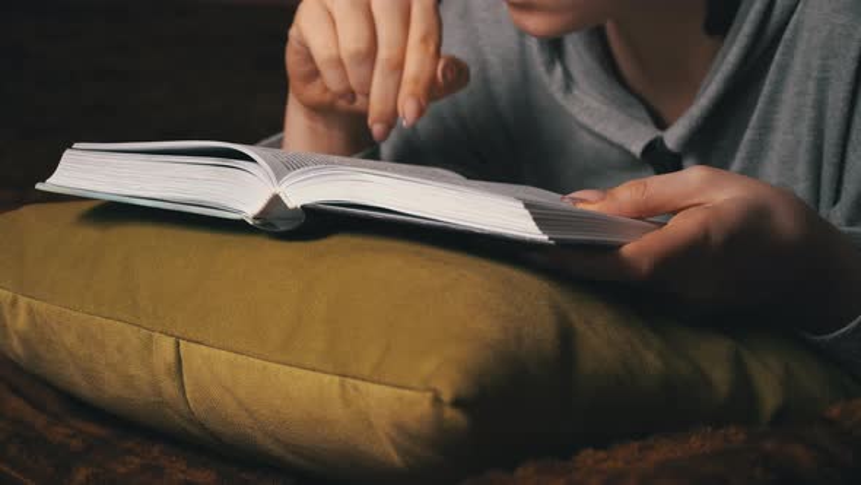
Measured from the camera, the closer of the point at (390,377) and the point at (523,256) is the point at (390,377).
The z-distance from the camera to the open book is 61 cm.
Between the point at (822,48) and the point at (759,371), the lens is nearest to the point at (759,371).
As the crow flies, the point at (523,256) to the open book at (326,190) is 10 cm.
